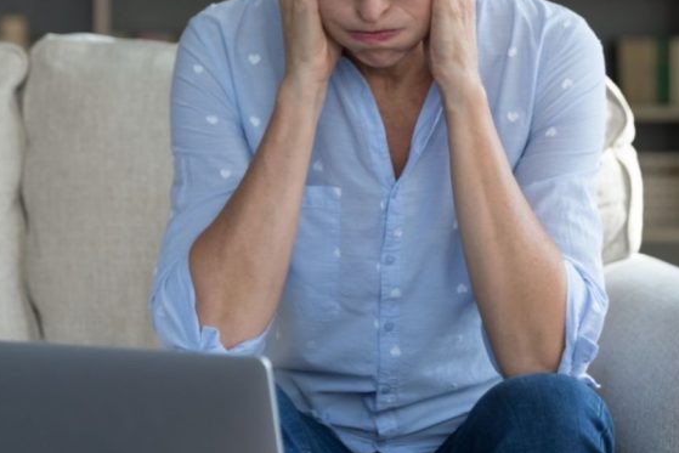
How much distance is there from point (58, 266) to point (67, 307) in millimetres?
57

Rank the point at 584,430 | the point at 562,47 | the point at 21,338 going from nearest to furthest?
the point at 584,430 → the point at 562,47 → the point at 21,338

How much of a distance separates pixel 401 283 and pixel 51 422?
0.70 metres

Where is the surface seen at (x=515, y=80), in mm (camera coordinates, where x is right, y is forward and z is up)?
(194, 1813, 160)

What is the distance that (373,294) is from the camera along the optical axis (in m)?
1.77

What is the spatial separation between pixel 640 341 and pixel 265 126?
48 cm

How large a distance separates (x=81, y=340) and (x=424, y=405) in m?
0.64

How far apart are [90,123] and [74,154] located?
0.05m

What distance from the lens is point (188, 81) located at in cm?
180

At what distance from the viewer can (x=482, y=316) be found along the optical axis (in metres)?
1.70

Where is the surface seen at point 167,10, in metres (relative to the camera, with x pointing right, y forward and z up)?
(-0.55, 5.30, 0.69)

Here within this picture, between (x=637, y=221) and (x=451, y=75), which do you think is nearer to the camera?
(x=451, y=75)

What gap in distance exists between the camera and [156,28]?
5307mm

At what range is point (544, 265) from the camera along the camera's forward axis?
168cm

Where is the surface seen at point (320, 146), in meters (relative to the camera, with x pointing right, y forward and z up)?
(-0.02, 1.83, 0.09)

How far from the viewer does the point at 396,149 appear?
183 centimetres

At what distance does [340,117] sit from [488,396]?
15.7 inches

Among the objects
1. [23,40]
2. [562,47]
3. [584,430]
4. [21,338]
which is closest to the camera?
[584,430]

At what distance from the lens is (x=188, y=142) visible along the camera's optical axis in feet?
5.87

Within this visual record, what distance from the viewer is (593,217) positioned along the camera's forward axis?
5.82 feet

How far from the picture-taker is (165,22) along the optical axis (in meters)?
5.31

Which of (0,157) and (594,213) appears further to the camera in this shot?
(0,157)

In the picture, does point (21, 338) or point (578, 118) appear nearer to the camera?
point (578, 118)
